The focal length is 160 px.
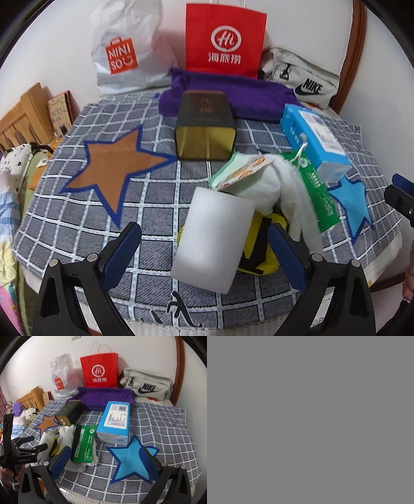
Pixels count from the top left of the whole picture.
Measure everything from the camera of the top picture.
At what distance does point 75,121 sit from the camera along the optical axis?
0.279 meters

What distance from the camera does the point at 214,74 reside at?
40.0 cm

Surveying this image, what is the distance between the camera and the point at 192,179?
21.1cm

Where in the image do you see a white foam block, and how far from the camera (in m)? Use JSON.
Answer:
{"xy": [214, 238], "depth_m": 0.112}

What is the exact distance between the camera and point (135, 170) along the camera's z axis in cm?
21.4

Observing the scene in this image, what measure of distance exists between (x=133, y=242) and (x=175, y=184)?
11.8 cm

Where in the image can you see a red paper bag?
(225,38)

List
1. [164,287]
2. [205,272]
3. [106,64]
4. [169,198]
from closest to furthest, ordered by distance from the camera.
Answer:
[205,272] < [164,287] < [169,198] < [106,64]

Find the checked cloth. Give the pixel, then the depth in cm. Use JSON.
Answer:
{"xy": [78, 219], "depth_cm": 15.8}

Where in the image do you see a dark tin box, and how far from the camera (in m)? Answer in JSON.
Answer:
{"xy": [206, 129], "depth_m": 0.189}

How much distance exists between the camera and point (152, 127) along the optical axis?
0.276m

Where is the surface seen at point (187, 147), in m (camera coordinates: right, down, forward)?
(-0.023, -0.044, 0.214)

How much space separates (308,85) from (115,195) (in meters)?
0.614

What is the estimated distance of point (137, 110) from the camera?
316 mm

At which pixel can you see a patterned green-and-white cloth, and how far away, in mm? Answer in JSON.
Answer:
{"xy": [241, 170], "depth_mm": 170}

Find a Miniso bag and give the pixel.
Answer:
(124, 49)

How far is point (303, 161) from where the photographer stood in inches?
7.95

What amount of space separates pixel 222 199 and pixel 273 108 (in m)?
0.268

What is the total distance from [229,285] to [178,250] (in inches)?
1.92

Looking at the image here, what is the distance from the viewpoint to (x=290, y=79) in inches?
15.23

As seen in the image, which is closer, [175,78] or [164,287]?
[164,287]

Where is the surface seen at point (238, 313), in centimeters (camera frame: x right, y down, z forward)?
(3.4, 13.3, 11.4)

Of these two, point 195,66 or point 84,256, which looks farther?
point 195,66
